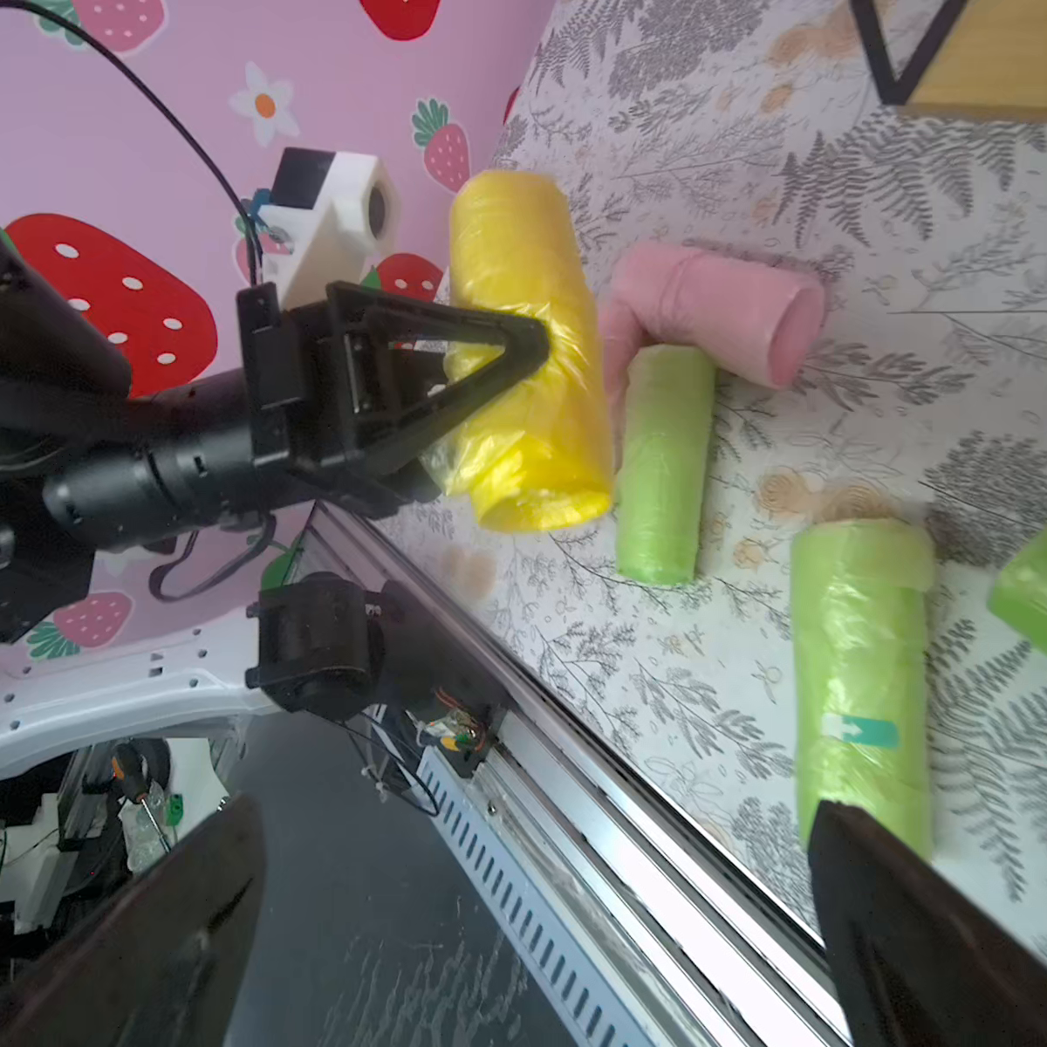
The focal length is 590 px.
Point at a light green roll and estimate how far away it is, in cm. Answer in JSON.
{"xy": [672, 372], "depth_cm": 36.3}
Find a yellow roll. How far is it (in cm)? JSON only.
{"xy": [532, 448], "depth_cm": 19.9}
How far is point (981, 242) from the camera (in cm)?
30.5
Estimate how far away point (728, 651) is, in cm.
34.3
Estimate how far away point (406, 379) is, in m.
0.21
